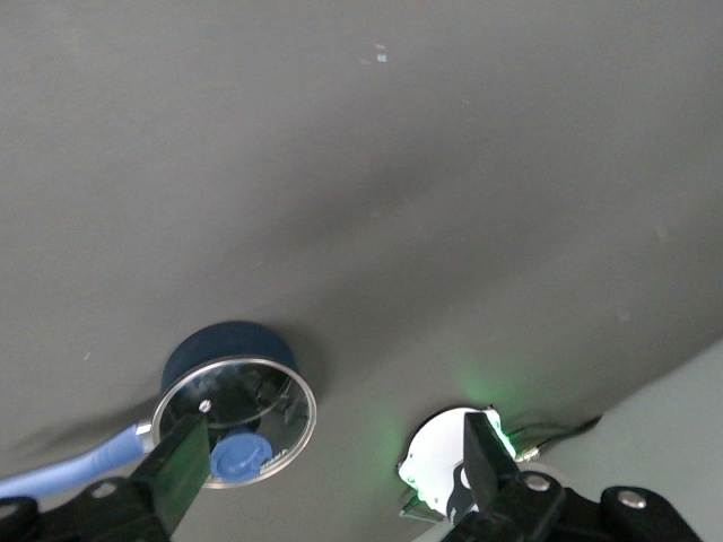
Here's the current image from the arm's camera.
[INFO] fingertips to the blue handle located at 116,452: 38.7 centimeters.
